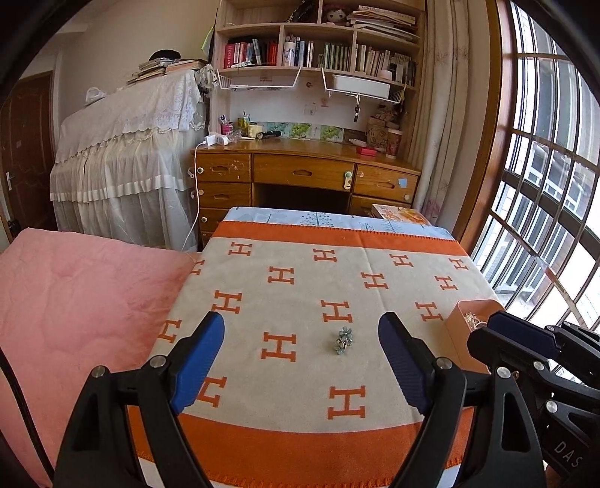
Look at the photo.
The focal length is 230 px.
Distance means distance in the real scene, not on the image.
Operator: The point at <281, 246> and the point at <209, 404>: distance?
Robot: 336 mm
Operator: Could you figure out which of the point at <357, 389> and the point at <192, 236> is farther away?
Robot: The point at <192, 236>
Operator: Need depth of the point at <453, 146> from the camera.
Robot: 819 mm
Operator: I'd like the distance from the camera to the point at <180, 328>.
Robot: 298 mm
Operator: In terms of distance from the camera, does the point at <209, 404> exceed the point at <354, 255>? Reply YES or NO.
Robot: NO
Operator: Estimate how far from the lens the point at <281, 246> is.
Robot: 482 mm
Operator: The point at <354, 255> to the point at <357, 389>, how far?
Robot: 288 mm
